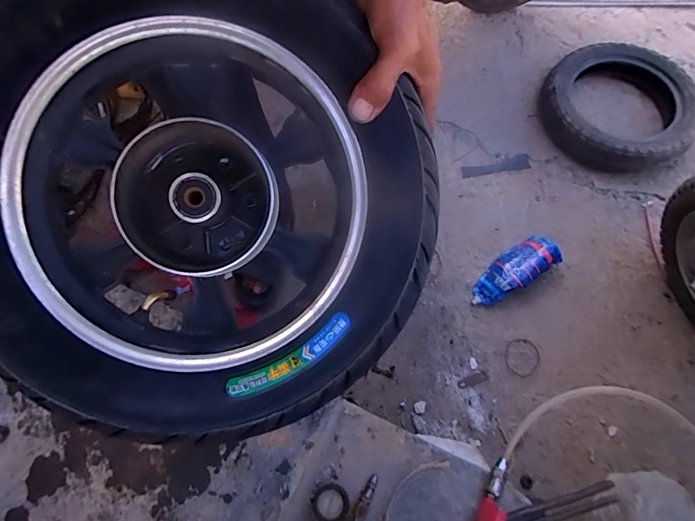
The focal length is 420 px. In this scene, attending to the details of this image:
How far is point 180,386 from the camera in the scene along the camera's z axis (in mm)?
322

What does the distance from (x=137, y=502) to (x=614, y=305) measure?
981mm

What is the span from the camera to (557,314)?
0.93 meters

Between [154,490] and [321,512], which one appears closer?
[154,490]

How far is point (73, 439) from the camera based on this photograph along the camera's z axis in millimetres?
504

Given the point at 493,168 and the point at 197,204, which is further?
the point at 493,168

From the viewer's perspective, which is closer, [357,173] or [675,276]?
[357,173]

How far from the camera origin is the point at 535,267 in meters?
0.92

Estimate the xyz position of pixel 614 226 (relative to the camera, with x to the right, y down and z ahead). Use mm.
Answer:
(657, -84, 1019)

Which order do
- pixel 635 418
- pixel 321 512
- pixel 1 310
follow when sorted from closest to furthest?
pixel 1 310
pixel 321 512
pixel 635 418

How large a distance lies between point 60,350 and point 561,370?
0.90 meters

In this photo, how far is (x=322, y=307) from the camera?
336 mm

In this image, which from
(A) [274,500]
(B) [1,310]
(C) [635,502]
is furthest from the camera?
(C) [635,502]

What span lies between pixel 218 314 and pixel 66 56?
0.23 m

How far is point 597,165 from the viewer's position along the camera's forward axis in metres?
1.04

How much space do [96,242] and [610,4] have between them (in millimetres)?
1628

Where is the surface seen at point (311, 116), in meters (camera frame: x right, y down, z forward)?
(-0.030, -0.121, 0.349)

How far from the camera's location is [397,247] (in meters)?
0.34

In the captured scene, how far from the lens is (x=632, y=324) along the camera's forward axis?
925 mm

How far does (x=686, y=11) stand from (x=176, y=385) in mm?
1751

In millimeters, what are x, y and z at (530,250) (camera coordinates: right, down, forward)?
(416, -23, 941)

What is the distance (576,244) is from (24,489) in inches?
43.71

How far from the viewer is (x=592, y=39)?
126.4 centimetres
